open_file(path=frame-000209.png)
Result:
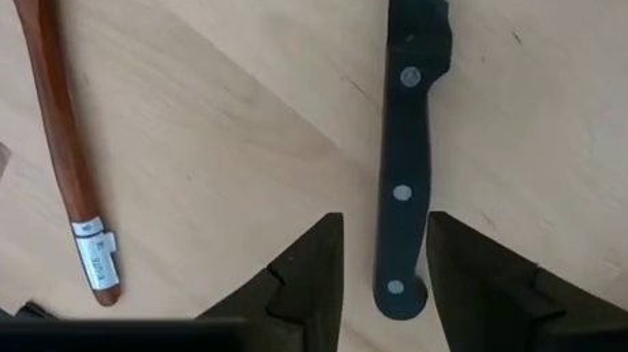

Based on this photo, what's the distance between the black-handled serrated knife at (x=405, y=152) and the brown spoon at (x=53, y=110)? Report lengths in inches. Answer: 5.3
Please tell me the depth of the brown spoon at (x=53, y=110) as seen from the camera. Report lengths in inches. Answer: 6.8
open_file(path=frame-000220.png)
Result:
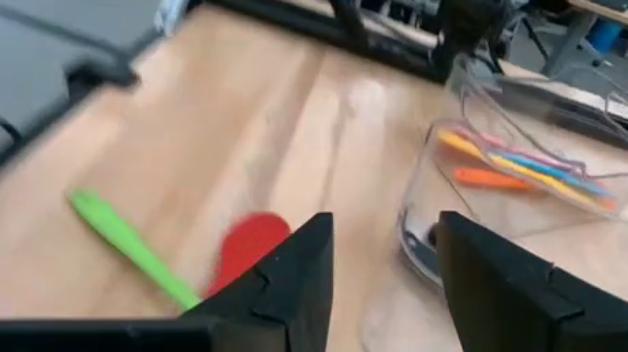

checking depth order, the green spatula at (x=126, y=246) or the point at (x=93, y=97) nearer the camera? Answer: green spatula at (x=126, y=246)
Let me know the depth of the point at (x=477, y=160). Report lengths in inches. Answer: 19.8
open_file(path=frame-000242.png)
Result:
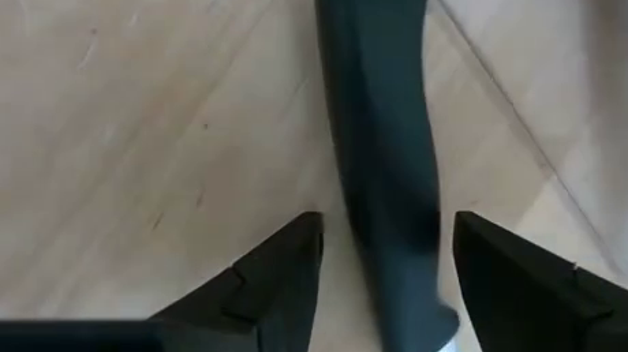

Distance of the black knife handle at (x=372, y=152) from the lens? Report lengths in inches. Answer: 3.8
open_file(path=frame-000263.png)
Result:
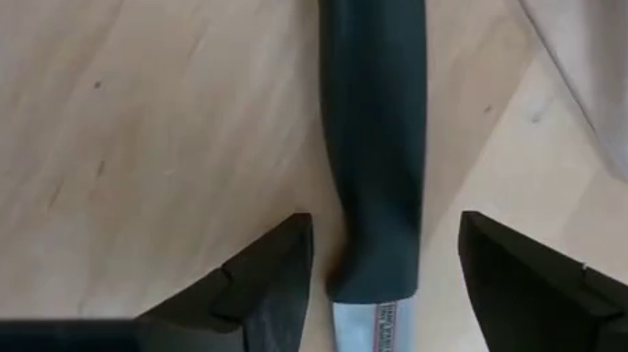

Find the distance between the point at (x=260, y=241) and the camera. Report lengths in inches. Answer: 3.5
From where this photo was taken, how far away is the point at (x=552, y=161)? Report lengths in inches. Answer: 5.4
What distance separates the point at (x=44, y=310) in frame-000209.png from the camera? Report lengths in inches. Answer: 9.3
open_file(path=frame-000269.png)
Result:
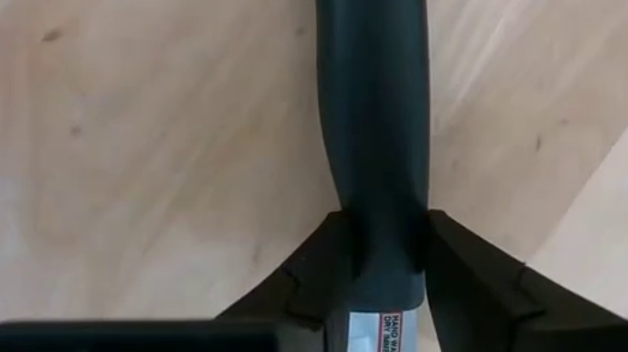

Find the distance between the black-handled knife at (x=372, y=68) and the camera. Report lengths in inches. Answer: 3.5
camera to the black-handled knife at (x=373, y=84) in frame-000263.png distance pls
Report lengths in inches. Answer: 3.8
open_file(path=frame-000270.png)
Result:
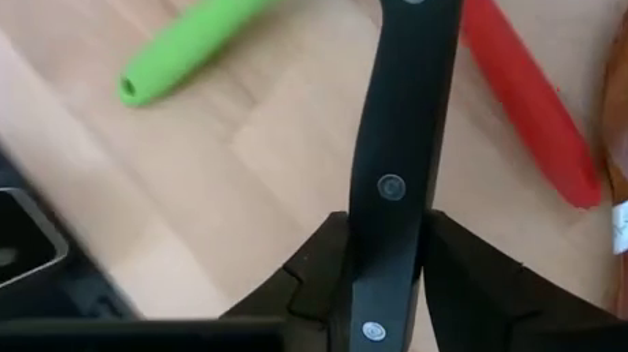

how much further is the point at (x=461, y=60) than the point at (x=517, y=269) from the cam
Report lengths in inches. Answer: 2.4
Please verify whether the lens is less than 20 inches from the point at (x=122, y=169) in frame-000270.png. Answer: yes
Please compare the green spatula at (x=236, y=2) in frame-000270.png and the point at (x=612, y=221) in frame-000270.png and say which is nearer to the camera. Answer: point at (x=612, y=221) in frame-000270.png
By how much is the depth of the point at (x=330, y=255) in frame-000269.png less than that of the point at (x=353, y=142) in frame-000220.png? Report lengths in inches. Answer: 15.3
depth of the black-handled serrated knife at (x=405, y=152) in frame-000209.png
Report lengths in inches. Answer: 5.9
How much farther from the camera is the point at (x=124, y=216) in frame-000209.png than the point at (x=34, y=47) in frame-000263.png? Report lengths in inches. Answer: 4.5
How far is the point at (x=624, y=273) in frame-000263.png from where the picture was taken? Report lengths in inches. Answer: 6.6
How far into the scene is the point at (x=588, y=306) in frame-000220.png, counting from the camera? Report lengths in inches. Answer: 2.3
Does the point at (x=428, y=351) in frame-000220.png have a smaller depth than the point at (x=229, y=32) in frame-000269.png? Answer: no
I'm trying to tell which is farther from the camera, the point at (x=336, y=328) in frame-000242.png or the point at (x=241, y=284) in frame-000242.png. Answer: point at (x=336, y=328) in frame-000242.png
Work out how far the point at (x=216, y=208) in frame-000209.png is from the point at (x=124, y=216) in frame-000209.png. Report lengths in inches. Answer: 1.8
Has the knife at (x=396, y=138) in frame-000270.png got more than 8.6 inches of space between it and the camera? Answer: no
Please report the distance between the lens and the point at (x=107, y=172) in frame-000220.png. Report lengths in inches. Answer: 13.9
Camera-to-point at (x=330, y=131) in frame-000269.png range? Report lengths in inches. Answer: 3.8
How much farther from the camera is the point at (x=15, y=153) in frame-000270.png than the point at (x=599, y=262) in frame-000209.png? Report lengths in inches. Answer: 2.2
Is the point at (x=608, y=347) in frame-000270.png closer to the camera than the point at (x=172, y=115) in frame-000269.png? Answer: yes
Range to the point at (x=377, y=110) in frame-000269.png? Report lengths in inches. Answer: 3.6
